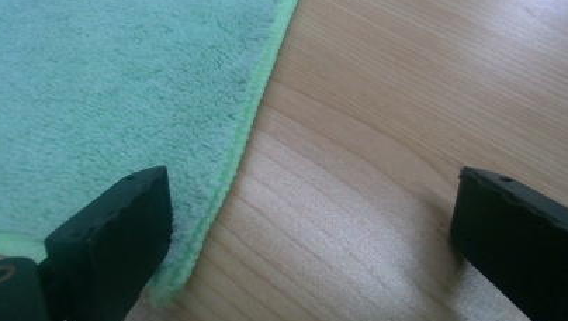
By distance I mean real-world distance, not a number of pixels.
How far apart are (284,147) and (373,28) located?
7.1cm

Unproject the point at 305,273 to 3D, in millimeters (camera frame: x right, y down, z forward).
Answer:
(7, 35, 93)

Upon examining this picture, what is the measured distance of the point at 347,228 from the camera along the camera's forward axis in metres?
0.098

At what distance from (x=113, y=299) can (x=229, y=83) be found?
8.6 centimetres

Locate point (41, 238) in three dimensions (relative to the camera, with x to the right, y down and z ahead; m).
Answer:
(-0.077, 0.025, 0.095)

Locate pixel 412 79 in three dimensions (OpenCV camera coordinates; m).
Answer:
(0.052, -0.033, 0.124)

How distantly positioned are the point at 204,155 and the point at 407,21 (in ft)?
0.354

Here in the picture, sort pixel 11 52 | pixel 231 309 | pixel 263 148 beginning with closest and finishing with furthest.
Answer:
pixel 231 309, pixel 263 148, pixel 11 52

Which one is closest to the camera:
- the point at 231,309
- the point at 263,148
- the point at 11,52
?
the point at 231,309

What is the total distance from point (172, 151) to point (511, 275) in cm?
10.6

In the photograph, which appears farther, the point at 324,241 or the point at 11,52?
the point at 11,52

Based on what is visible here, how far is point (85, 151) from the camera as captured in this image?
0.111 m

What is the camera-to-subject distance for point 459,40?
133 mm

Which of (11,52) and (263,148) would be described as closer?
(263,148)

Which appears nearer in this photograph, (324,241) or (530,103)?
(324,241)

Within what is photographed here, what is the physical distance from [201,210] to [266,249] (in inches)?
0.99

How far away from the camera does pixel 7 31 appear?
13.8 centimetres

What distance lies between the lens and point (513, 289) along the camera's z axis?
6.8cm

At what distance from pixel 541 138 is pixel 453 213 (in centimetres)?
5.5

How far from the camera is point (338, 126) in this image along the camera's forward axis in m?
0.115

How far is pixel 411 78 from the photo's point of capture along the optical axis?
12.4 cm

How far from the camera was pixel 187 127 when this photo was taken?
11.5 centimetres

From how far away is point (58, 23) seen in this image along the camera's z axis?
14.0cm
